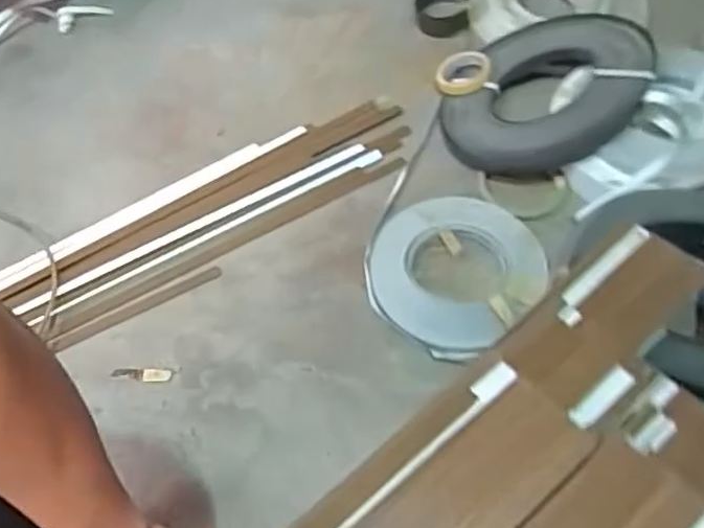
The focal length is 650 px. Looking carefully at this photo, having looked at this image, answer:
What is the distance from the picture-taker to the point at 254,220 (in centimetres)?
114.8

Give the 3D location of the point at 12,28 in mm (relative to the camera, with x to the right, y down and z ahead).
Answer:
(-779, -541, 1425)

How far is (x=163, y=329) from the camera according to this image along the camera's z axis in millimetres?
1056

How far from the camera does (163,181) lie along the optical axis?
1.236 m

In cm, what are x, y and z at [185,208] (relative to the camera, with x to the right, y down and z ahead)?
(-30.5, -10.2, 116.8)

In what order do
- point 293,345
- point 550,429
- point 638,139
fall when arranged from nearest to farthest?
1. point 550,429
2. point 293,345
3. point 638,139

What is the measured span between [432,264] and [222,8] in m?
0.841

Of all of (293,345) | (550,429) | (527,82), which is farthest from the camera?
(527,82)

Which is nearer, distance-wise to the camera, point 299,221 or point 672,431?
point 672,431

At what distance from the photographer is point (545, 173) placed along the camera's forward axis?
1185 millimetres

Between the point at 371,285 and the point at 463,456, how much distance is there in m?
0.495

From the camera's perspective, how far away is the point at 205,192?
3.881ft

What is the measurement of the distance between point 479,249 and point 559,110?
0.989 feet

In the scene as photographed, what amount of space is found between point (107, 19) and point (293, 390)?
1.015 m

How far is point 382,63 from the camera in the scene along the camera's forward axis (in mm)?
1355

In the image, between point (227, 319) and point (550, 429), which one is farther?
point (227, 319)

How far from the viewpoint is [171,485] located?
0.878 m

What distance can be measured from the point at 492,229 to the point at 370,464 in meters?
0.606

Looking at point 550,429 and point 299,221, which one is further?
point 299,221

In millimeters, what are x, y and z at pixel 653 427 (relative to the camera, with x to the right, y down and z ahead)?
(307, 168, 706)

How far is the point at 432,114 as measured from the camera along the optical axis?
1276 millimetres

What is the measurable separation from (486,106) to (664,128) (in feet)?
0.975

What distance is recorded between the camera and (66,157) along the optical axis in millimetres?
1273
